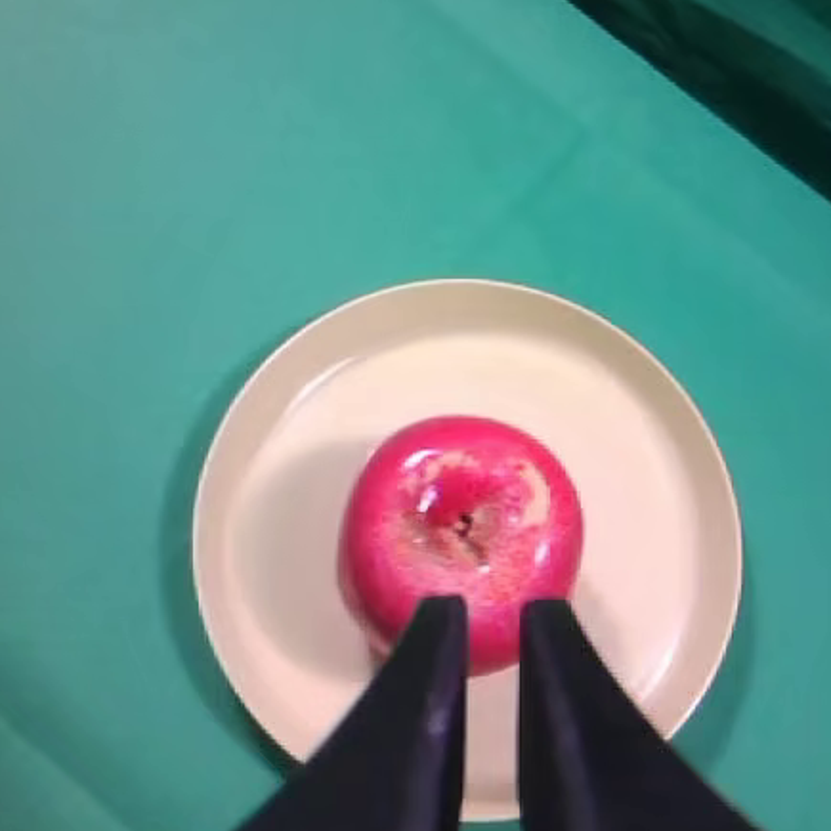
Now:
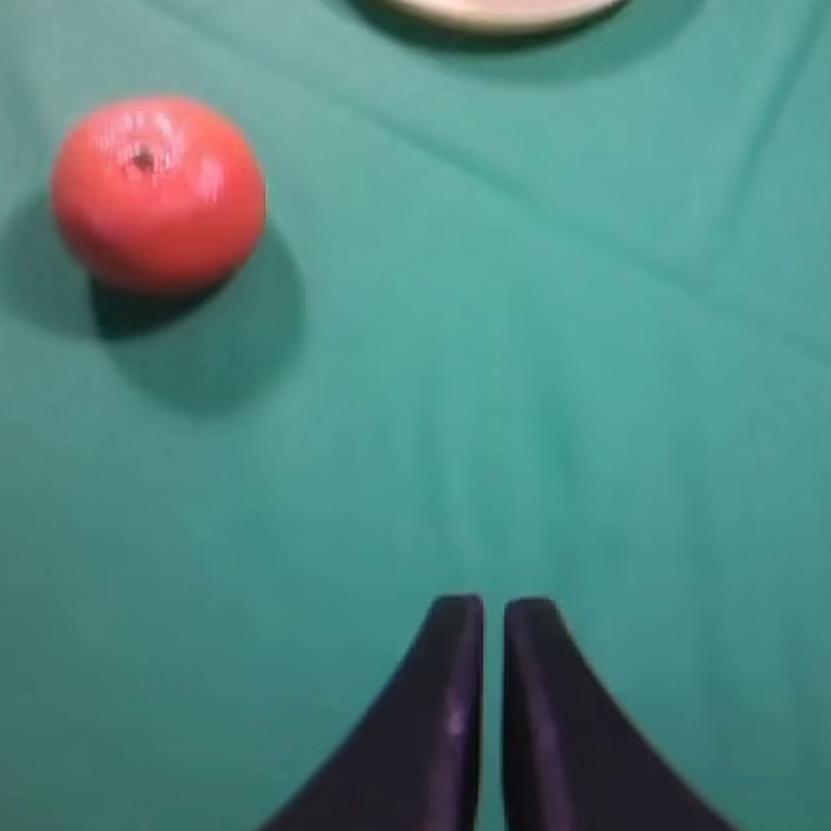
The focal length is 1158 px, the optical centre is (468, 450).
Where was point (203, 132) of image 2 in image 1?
out of view
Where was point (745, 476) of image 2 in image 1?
out of view
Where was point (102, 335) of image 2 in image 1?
out of view
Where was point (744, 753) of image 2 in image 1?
out of view
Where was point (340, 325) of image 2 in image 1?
out of view
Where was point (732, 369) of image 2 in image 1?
out of view
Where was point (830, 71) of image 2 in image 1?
out of view
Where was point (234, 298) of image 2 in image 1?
out of view
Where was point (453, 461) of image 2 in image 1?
out of view
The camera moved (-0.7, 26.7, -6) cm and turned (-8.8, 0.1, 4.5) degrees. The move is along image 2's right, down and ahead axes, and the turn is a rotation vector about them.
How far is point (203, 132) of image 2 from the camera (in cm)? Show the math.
In image 1: out of view, so can't triangulate
Depth ≈ 29.3 cm
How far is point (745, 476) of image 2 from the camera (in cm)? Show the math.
In image 1: out of view, so can't triangulate
Depth ≈ 33.7 cm
